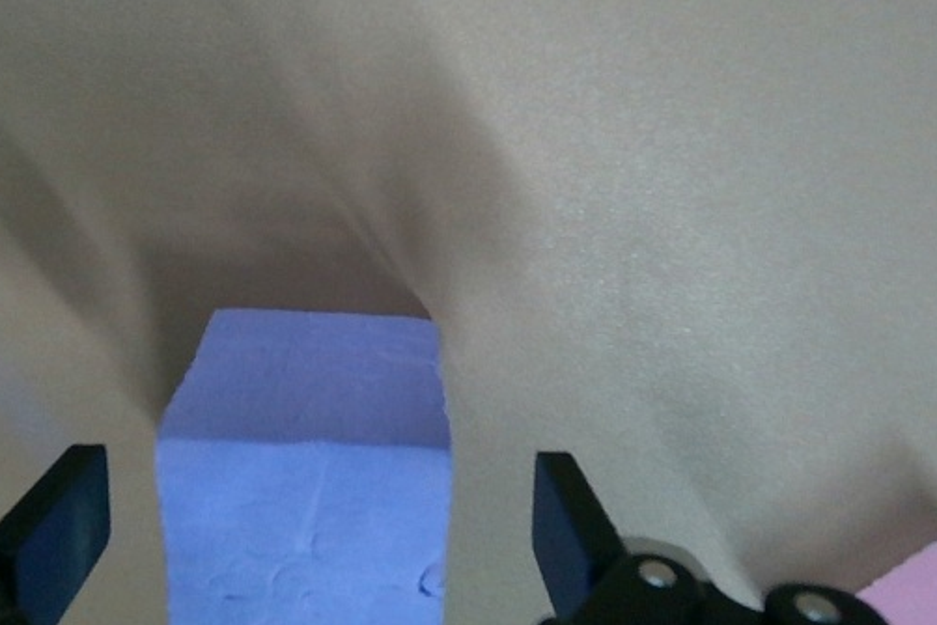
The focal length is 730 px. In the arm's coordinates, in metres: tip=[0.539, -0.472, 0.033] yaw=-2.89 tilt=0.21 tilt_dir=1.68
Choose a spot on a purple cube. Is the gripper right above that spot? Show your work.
Purple cube: pixel (305, 478)
Going straight down, the gripper lands at: (322, 488)
Error right in the image: about -0.001 m
Error up in the image: about 0.017 m
Image right, in the arm's axes = (cos(yaw), sin(yaw)) = (cos(-2.89), sin(-2.89)) = (-0.969, -0.249)
Image up, in the arm's axes = (-sin(yaw), cos(yaw)) = (0.249, -0.969)
Move = error right * image right + error up * image up = -0.001 * (-0.969, -0.249) + 0.017 * (0.249, -0.969) = (0.005, -0.016) m
Target = tip + move = (0.539, -0.472) + (0.005, -0.016) = (0.544, -0.488) m
Length of the move = sqrt(0.005^2 + (-0.016)^2) = 0.017 m
Lined up (within 0.02 m)? 0.017 < 0.02, so yes
